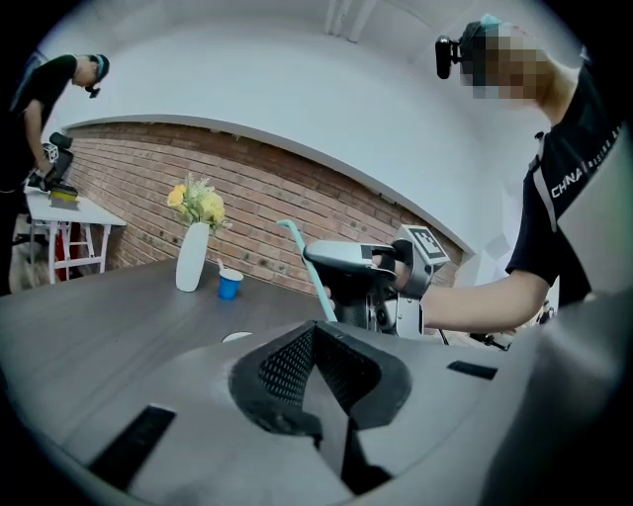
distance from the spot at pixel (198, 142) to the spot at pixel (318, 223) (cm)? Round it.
Around 84 centimetres.

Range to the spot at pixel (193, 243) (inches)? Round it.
Around 13 inches.

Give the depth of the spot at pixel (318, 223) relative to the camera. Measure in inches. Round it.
Somewhere near 30 inches.

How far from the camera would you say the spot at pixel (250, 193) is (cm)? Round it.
That's 69 centimetres.

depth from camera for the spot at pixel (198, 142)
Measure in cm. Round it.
Roughly 61 centimetres from the viewpoint.

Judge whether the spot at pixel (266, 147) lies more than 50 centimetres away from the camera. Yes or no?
yes

